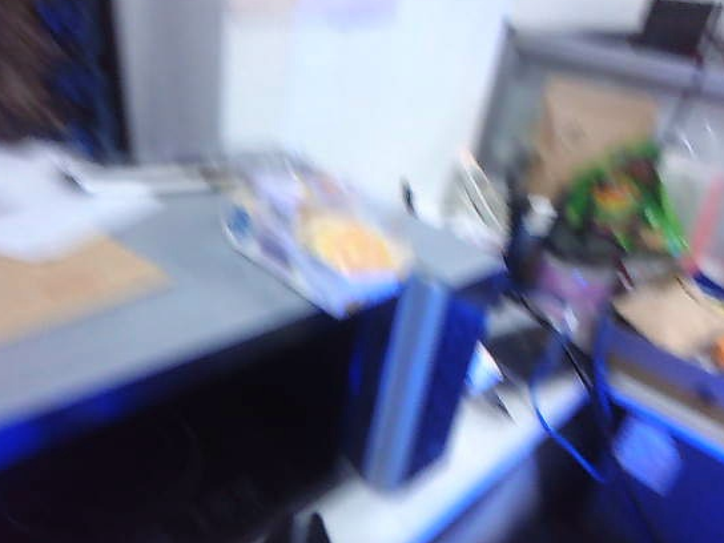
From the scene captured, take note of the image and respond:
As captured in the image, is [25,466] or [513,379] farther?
[513,379]

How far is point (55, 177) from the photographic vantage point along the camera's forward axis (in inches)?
19.74

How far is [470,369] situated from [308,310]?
0.720 ft

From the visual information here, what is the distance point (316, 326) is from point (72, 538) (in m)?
0.258

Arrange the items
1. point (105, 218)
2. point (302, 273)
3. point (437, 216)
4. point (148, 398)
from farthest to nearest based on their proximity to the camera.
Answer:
1. point (437, 216)
2. point (105, 218)
3. point (302, 273)
4. point (148, 398)

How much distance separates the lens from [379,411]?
534mm

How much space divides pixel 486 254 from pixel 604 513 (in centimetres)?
56.7

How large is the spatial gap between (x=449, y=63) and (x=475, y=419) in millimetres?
619

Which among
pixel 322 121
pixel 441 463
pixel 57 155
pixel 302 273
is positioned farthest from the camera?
pixel 322 121

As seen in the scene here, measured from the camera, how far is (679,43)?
1.535m

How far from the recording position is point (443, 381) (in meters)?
0.522

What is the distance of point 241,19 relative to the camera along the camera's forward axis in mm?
707

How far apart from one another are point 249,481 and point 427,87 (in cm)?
72.3

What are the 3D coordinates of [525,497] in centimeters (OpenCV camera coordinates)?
(24.3, 33.7, 90.1)

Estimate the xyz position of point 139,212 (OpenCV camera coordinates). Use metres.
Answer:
(-0.174, -0.046, 0.474)

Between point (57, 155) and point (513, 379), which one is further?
point (513, 379)

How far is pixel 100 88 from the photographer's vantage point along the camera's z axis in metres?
0.677

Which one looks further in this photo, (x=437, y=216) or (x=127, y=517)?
(x=437, y=216)

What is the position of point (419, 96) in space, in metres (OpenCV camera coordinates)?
(0.097, -0.292, 1.013)

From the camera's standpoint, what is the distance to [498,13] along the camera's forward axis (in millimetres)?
1077

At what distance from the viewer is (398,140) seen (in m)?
1.018

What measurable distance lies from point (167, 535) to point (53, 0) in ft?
1.800

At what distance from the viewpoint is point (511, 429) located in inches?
28.07
